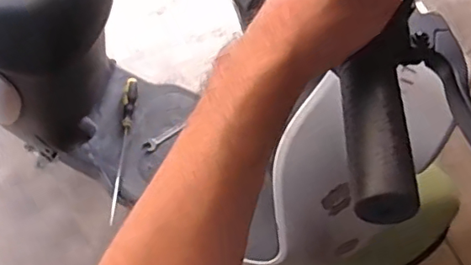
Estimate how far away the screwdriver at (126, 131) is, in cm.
119.1
